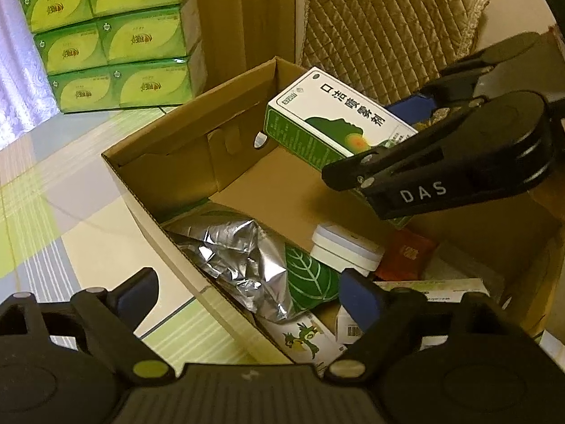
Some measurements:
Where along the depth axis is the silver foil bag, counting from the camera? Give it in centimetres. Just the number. 28.7
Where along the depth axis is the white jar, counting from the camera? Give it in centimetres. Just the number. 26.5
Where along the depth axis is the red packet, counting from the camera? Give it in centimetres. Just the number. 29.3
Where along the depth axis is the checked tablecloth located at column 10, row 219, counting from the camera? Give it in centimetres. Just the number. 38.3
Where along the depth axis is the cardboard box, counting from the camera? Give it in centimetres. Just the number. 29.0
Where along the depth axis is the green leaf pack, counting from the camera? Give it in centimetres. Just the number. 26.1
